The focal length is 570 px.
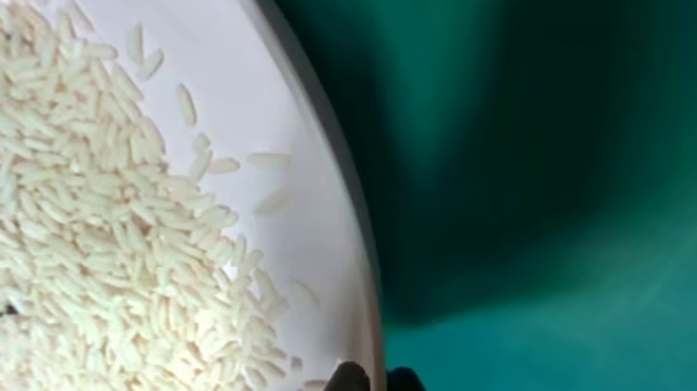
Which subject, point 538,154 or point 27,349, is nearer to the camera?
point 538,154

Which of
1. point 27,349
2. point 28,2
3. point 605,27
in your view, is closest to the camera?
point 605,27

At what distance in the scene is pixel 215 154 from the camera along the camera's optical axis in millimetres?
99

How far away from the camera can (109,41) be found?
0.319 ft

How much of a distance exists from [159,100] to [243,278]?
35 millimetres

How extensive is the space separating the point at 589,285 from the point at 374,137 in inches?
1.74

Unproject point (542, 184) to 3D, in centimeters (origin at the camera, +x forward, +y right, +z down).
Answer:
(9.0, 3.1, -0.2)

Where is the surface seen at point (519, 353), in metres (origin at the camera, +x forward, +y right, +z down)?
(0.104, 0.032, 0.029)

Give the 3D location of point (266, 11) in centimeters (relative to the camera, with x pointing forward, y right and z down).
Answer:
(8.9, -1.3, -2.9)

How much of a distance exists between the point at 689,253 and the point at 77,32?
0.11 m

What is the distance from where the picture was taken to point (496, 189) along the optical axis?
0.09m

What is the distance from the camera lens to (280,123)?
0.09m

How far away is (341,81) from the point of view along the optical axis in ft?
0.30

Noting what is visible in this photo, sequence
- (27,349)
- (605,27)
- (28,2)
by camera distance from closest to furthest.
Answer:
(605,27), (28,2), (27,349)

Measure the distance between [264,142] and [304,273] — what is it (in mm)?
24

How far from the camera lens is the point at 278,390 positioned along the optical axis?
4.35 inches

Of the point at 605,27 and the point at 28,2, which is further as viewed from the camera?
the point at 28,2

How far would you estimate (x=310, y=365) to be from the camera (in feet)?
0.35

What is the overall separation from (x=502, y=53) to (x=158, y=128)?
5.9 centimetres

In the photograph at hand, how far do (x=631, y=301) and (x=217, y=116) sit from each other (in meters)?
0.08

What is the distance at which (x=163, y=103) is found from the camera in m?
0.10

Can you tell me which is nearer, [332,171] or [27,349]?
[332,171]

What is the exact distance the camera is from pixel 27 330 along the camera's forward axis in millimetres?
127
